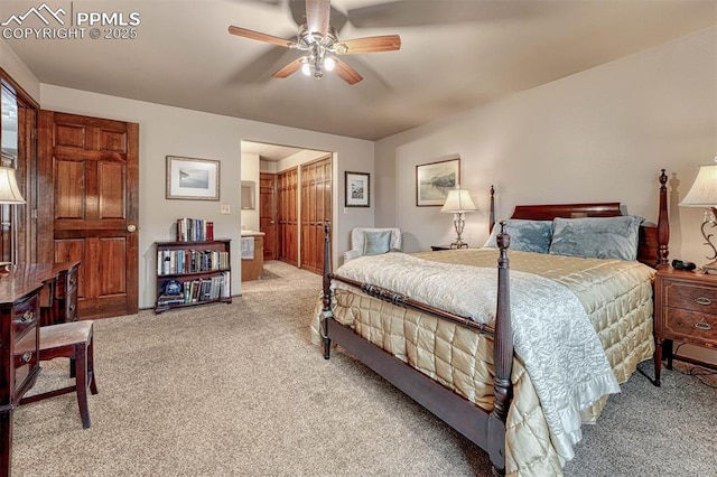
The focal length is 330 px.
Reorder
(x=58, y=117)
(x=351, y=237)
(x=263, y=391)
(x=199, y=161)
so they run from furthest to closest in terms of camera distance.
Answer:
(x=351, y=237), (x=199, y=161), (x=58, y=117), (x=263, y=391)

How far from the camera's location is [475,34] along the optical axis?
8.00 feet

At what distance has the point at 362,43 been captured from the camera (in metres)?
2.08

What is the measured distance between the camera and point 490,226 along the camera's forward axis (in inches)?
154

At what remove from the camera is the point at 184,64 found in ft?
9.62

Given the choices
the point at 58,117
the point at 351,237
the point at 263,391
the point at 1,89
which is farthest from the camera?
the point at 351,237

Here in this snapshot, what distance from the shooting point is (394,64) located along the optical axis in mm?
2916

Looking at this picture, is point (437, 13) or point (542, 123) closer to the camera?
point (437, 13)

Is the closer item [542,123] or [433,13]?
[433,13]

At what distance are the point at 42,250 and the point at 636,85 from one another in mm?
5697

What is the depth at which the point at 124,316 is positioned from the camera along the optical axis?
3.68 meters

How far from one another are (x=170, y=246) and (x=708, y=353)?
5197 mm

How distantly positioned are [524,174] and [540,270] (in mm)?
2028

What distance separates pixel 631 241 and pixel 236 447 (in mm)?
3022

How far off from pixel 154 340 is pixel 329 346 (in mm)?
1663

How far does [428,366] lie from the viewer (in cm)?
166

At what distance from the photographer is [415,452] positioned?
60.8 inches

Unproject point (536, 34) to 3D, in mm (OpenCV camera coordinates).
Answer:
(1334, -1536, 2445)

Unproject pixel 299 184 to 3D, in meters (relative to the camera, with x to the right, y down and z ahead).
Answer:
(-1.27, -1.17, 7.04)

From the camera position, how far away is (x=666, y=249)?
245cm

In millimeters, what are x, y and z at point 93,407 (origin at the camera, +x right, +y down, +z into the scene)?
(-1553, 988, 1908)

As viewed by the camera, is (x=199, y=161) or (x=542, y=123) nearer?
(x=542, y=123)

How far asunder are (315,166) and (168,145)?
280 centimetres
